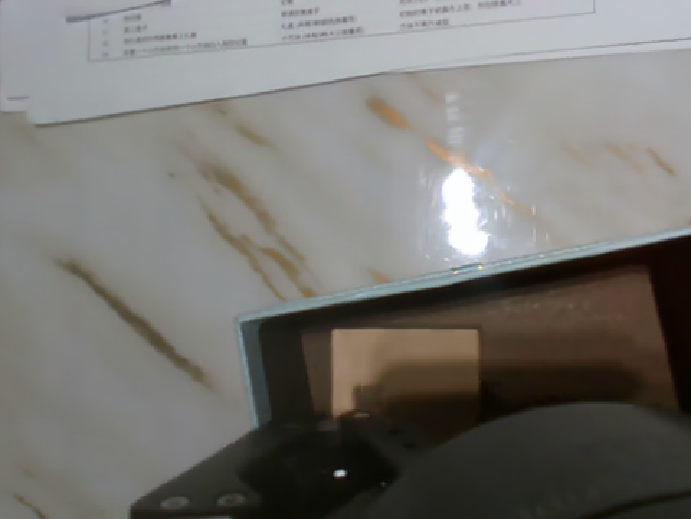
Input: What is the depth value of point (125, 336)? Reply in plain English.
Output: I'd estimate 28.3 cm.
Input: What is the depth value of point (477, 193)? Reply in plain English.
Output: I'd estimate 26.4 cm.
Input: What is the depth value of point (661, 250)? Reply in plain English.
Output: I'd estimate 23.8 cm.
Input: What is the depth value of point (108, 486)? Reply in plain English.
Output: I'd estimate 28.1 cm.
